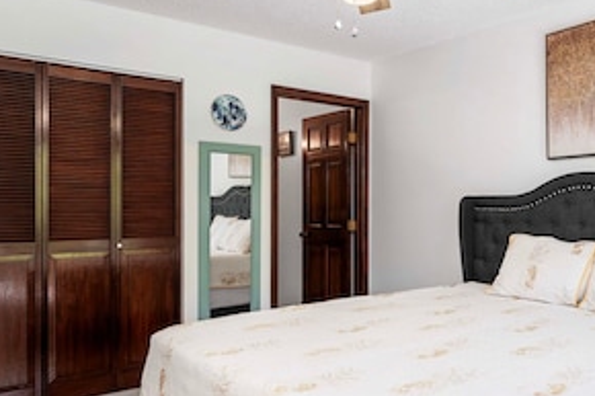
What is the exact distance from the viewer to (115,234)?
13.3ft

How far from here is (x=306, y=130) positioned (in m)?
5.86

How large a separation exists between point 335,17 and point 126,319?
245 centimetres

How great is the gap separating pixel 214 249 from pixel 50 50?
1.61 meters

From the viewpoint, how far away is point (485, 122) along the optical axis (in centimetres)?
384

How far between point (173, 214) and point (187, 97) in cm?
83

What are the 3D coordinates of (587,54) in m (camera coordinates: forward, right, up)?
(3.05, 1.71, 0.86)

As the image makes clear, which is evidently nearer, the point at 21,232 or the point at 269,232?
the point at 21,232

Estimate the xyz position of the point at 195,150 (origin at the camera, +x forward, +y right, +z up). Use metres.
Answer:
(4.29, -0.66, 0.33)

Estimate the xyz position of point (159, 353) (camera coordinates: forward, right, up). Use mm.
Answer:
(2381, -507, -615)

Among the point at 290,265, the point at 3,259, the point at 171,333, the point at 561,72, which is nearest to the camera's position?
the point at 171,333

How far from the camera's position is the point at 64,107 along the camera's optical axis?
3.96m

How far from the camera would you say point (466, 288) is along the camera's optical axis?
339 centimetres

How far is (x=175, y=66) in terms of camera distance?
424cm

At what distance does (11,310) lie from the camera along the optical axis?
12.5 ft

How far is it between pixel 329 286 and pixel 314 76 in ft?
6.39

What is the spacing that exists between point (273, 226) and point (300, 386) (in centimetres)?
294

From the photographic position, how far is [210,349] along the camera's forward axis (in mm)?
2147

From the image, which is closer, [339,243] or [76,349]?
[76,349]

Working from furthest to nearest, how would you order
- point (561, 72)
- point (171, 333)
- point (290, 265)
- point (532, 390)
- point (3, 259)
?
1. point (290, 265)
2. point (3, 259)
3. point (561, 72)
4. point (171, 333)
5. point (532, 390)

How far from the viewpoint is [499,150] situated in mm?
3719

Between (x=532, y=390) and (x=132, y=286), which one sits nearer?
(x=532, y=390)

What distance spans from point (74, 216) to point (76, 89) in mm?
799
